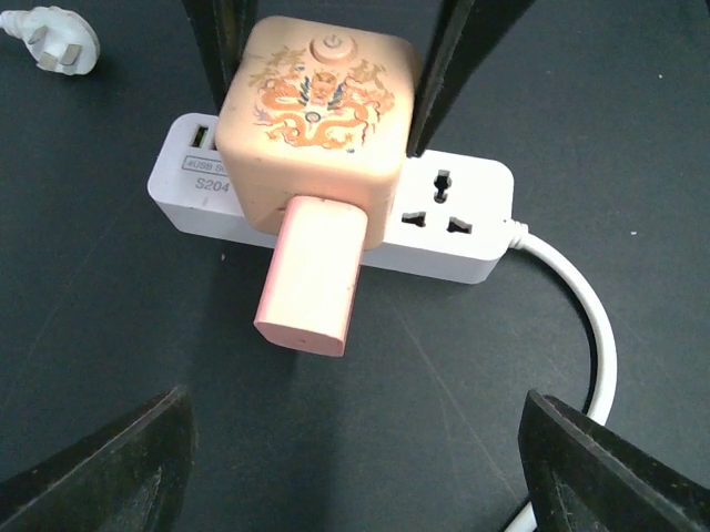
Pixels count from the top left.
<question>For the fingers to point straight at the white power strip @ (x=447, y=226), how much horizontal and vertical travel is needed?</question>
<answer>The move is 3.7 cm to the right and 0.7 cm up.</answer>
<question>fingertips to the power button, full move in tool frame pls</question>
<answer>0.8 cm to the left, 7.5 cm up and 7.7 cm forward, relative to the hand.</answer>
<question>how much further does the gripper need to advance to be level with the white power strip @ (x=447, y=226)</question>
<answer>Approx. 10.5 cm.</answer>
